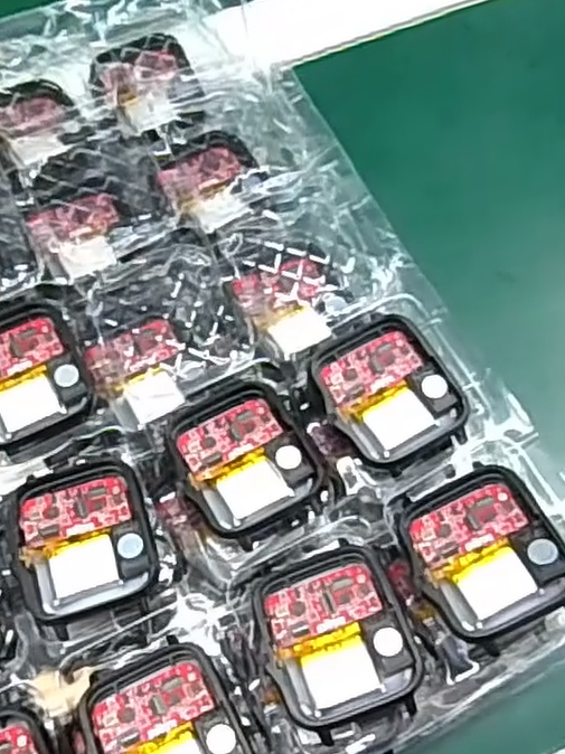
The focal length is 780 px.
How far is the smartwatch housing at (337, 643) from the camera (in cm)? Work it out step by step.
Opposite edges: (296, 565), (368, 715)
Physical size ≈ 4.4 cm
Apparent size = √((368 − 296)² + (715 − 565)²) = 166 px
Depth = focal length × physical size ÷ apparent size = 780 × 4.4 ÷ 166 = 20.7 cm
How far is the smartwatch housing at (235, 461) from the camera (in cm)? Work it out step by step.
Opposite edges: (203, 401), (279, 522)
Physical size ≈ 4.2 cm
Apparent size = √((279 − 203)² + (522 − 401)²) = 143 px
Depth = focal length × physical size ÷ apparent size = 780 × 4.2 ÷ 143 = 22.9 cm
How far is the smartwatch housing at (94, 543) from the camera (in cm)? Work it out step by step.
Opposite edges: (61, 473), (101, 610)
Physical size ≈ 4.0 cm
Apparent size = √((101 − 61)² + (610 − 473)²) = 143 px
Depth = focal length × physical size ÷ apparent size = 780 × 4.0 ÷ 143 = 21.8 cm
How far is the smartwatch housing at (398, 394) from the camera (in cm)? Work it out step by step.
Opposite edges: (338, 336), (429, 457)
Physical size ≈ 4.6 cm
Apparent size = √((429 − 338)² + (457 − 336)²) = 151 px
Depth = focal length × physical size ÷ apparent size = 780 × 4.6 ÷ 151 = 23.8 cm
